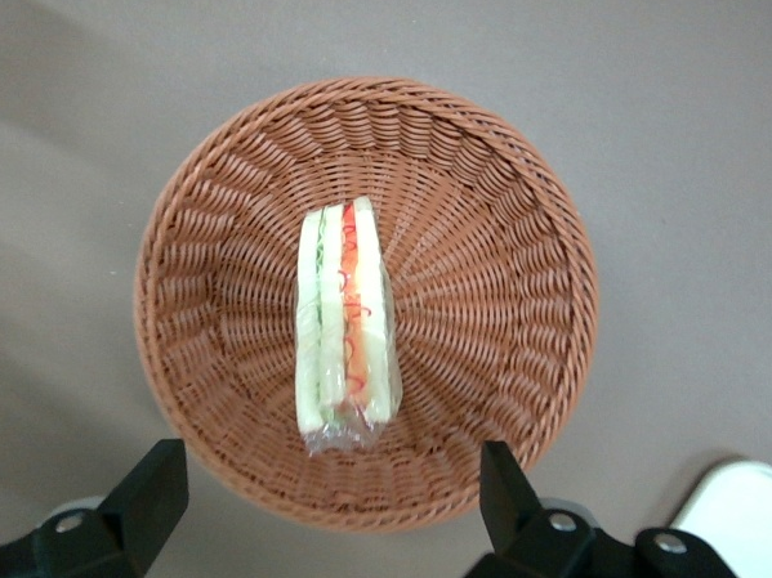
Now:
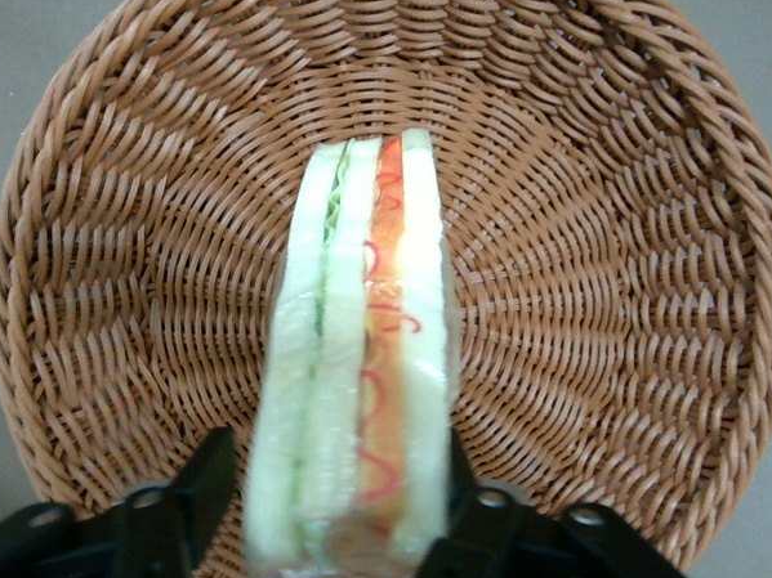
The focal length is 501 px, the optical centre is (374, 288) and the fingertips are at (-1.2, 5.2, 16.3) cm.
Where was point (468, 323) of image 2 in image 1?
[412, 307]
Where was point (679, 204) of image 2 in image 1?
[527, 219]
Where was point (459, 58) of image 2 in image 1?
[386, 146]
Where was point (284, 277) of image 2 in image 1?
[298, 296]
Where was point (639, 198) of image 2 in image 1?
[508, 216]
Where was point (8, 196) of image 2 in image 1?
[140, 269]
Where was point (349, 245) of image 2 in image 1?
[330, 273]
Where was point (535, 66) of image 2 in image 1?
[430, 146]
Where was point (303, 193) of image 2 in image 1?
[301, 245]
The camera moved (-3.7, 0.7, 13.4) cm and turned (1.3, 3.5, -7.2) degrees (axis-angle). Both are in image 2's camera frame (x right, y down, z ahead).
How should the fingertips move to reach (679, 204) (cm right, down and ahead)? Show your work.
Match in image 1: (527, 219)
Lens distortion: small
With the camera's turn undone = (527, 219) rotated by (-1.3, -3.5, 7.2) degrees = (500, 249)
Shift in x = 500 - 679 = -179 px
Pixels from centre = 500 - 374 = 126 px
Depth = (focal length · move right - pixels from centre · move ahead) / shift = (501 · (-3.7) - 126 · 13.4) / (-179) = (-1853.7 - 1688.4) / (-179) = -3542.1 / (-179) = 19.8 cm
Right of the camera ≈ 12.2 cm
Down from the camera ≈ -3.4 cm
From the fingertips = (right, down, depth) - fingertips = (12.2, -3.4, 19.8) - (-1.2, 5.2, 16.3) = (13.4, -8.6, 3.5) cm
If I closed now, would that point be between the fingertips? no
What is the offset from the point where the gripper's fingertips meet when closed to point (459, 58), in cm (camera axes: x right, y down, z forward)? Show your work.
Match in image 1: (386, 146)
Lens distortion: small
With the camera's turn undone = (386, 146) rotated by (-1.3, -3.5, 7.2) degrees = (372, 159)
Shift in y = 159 - 58 = 101 px
Pixels from centre = 159 - 288 = -129 px
Depth = (focal length · move down - pixels from centre · move ahead) / shift = (501 · 0.7 - (-129) · 13.4) / 101 = (350.7 - (-1728.6)) / 101 = 2079.3 / 101 = 20.6 cm
Right of the camera = (x - centre x) · depth / focal length = (459 - 374) · 20.6 / 501 = 3.5 cm
Down from the camera = (y - centre y) · depth / focal length = (58 - 288) · 20.6 / 501 = -9.5 cm
From the fingertips = (right, down, depth) - fingertips = (3.5, -9.5, 20.6) - (-1.2, 5.2, 16.3) = (4.7, -14.7, 4.3) cm
If I closed now, would that point be between the fingertips? no
